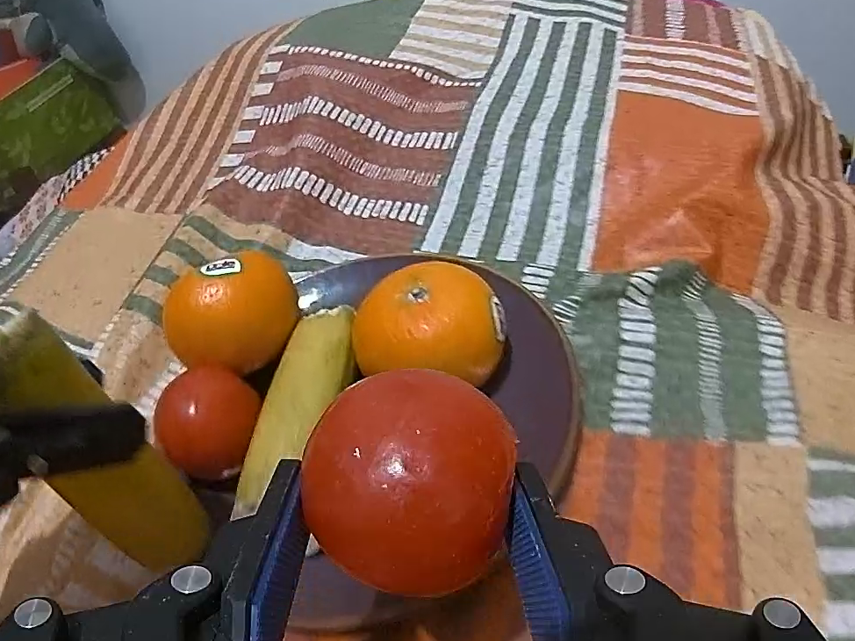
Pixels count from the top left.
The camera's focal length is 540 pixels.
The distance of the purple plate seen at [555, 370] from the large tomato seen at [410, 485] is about 13.4 cm.
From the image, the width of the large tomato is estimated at 4.2 cm.
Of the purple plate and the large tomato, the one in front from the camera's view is the large tomato.
